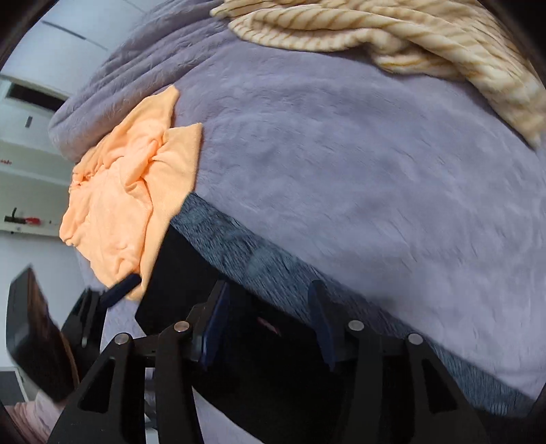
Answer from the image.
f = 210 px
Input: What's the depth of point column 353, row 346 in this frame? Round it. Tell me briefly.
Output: Maybe 0.07m.
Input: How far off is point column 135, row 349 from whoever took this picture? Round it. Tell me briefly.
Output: Its depth is about 0.06m.
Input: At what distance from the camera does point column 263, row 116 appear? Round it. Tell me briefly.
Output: 0.17m, roughly.
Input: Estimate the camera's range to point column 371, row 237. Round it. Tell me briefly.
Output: 0.13m from the camera.
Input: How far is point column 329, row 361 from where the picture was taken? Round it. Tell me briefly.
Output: Looks like 0.07m.
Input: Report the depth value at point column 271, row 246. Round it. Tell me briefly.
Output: 0.16m or so.
